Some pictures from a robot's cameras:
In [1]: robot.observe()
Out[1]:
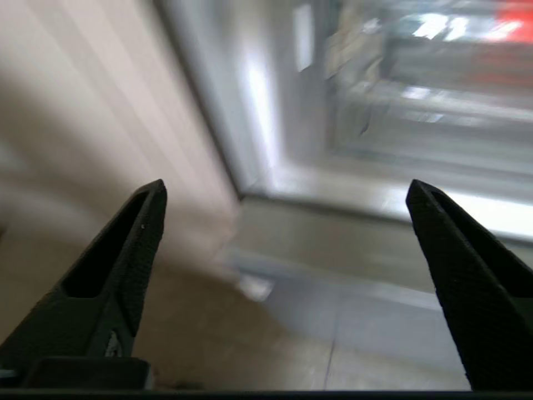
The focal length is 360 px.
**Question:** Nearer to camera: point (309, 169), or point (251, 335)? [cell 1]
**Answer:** point (309, 169)

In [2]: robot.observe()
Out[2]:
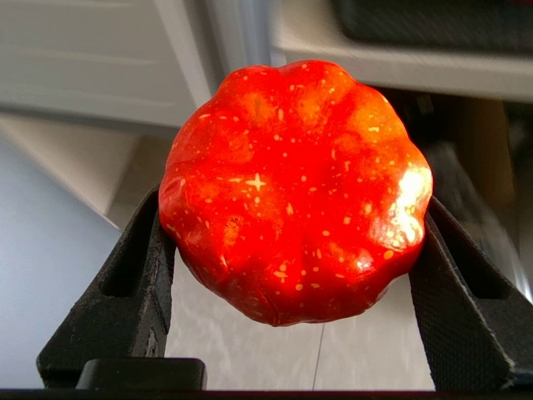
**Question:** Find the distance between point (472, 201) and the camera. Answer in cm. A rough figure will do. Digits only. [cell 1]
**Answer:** 28

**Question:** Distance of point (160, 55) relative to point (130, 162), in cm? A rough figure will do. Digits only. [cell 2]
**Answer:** 94

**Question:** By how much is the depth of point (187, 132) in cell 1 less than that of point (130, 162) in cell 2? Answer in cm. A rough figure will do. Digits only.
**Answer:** 87

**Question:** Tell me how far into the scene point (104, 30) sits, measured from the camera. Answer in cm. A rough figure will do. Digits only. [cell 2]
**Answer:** 31

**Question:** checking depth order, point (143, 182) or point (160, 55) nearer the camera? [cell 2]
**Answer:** point (160, 55)

